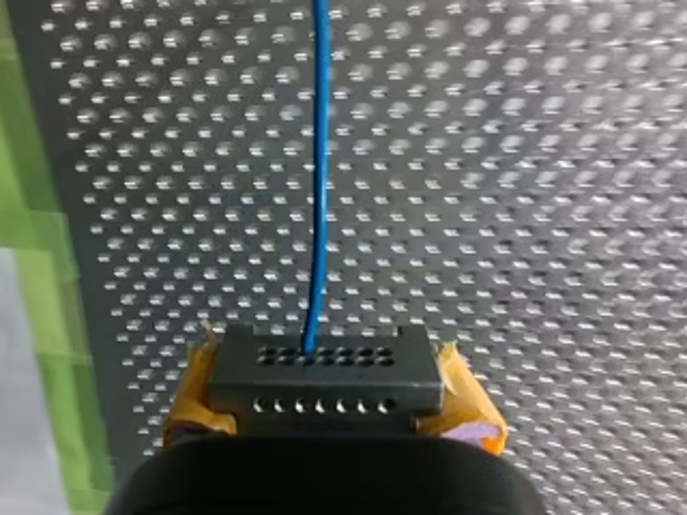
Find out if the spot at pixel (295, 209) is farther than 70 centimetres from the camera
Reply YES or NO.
NO
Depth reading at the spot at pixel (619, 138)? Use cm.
35.1
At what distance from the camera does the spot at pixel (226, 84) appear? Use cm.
35.8
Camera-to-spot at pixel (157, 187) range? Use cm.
38.8
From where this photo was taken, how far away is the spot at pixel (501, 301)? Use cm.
39.7
